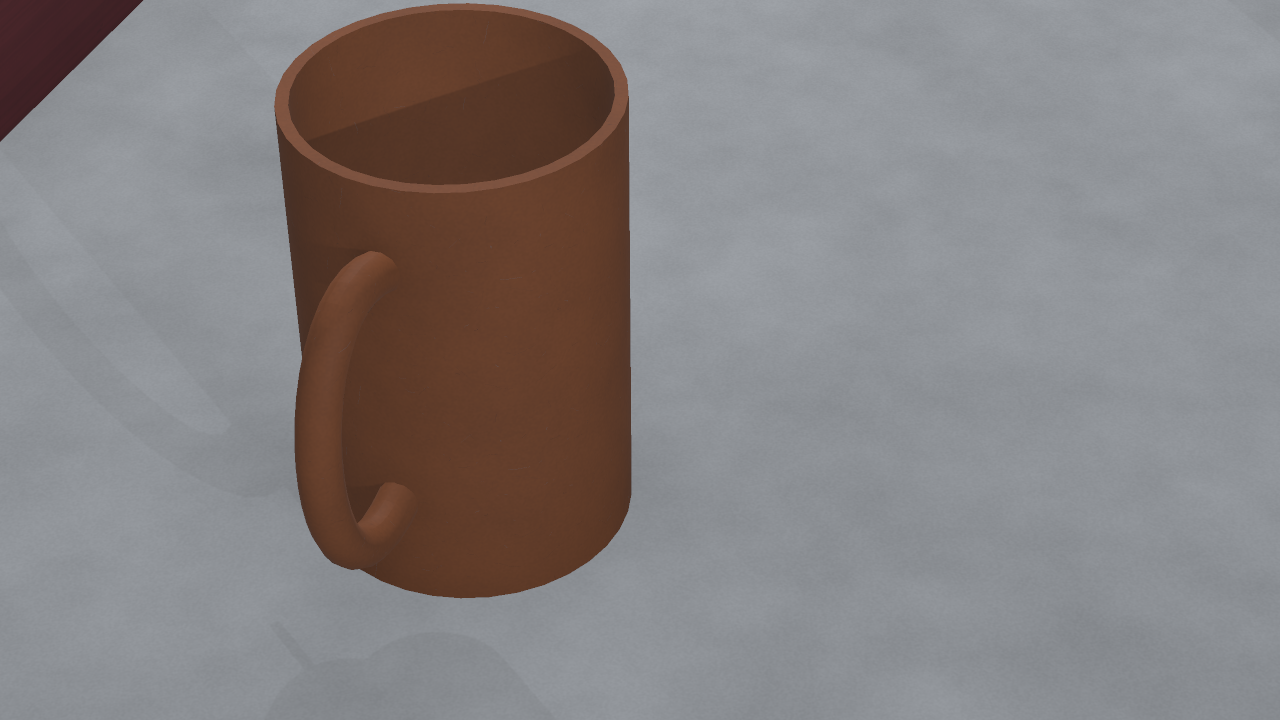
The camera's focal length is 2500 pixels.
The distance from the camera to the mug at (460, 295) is 52.9cm.
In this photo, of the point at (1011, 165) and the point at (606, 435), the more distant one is the point at (1011, 165).
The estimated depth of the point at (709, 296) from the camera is 67.6cm.
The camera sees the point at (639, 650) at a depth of 57.0cm.
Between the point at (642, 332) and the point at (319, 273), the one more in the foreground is the point at (319, 273).
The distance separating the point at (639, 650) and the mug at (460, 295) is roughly 9.7cm.
